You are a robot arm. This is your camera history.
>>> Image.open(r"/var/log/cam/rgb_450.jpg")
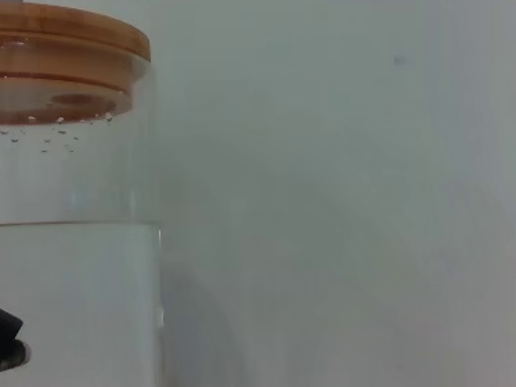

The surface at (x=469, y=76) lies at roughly 0.451 m from the camera.
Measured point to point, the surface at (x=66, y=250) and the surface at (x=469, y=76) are 0.230 m apart.
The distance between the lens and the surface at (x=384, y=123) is 0.475 m.
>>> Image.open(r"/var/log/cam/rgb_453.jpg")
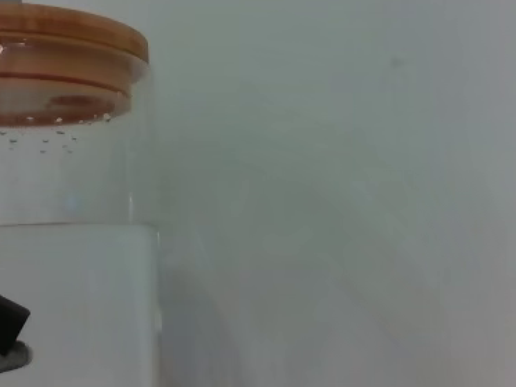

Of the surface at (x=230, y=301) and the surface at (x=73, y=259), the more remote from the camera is the surface at (x=230, y=301).
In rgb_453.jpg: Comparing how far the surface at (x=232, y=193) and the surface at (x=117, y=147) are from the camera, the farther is the surface at (x=232, y=193).
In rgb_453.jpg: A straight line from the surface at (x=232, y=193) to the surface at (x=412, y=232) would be 0.121 m long.
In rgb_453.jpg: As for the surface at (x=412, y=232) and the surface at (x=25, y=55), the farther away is the surface at (x=412, y=232).
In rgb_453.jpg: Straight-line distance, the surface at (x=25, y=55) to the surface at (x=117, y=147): 0.067 m.
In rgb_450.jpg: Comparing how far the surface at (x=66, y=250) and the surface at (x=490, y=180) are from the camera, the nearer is the surface at (x=66, y=250).
